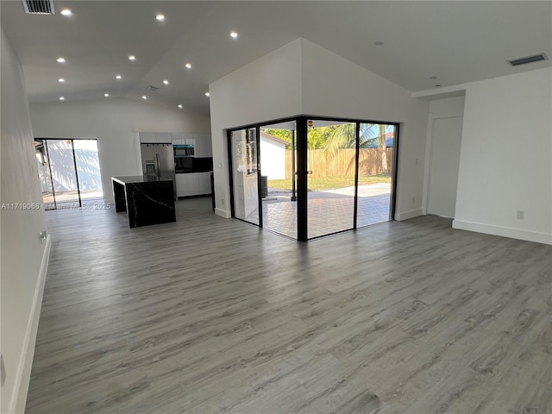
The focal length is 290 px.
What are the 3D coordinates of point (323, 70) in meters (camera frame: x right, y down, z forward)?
(0.72, -2.06, 4.40)

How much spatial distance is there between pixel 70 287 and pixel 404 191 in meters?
5.92

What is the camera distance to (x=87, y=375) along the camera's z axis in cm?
196

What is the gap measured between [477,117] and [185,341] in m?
5.58

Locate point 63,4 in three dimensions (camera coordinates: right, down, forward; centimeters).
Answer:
(-226, -215, 311)

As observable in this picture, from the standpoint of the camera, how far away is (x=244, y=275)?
3547mm

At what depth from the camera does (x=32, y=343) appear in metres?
2.19

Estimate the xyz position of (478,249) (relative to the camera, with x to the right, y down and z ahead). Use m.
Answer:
(2.97, 0.63, 4.29)

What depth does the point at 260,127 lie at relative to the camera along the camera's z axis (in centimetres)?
560

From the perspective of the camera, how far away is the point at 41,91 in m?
6.82

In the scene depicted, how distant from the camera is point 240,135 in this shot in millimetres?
6465

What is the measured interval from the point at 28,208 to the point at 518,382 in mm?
4499

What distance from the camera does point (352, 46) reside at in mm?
4199

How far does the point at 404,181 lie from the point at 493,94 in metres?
2.06

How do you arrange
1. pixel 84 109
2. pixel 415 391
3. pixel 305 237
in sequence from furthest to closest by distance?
pixel 84 109, pixel 305 237, pixel 415 391

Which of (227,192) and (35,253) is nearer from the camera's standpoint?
(35,253)

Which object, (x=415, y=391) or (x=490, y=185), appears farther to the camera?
(x=490, y=185)

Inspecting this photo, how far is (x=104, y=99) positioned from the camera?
29.3ft

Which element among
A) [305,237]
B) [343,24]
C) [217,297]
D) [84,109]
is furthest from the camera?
[84,109]

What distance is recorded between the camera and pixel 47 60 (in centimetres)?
478

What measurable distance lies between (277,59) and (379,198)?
12.5ft

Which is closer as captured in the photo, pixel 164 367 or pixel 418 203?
pixel 164 367

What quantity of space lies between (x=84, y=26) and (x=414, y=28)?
4.10 m
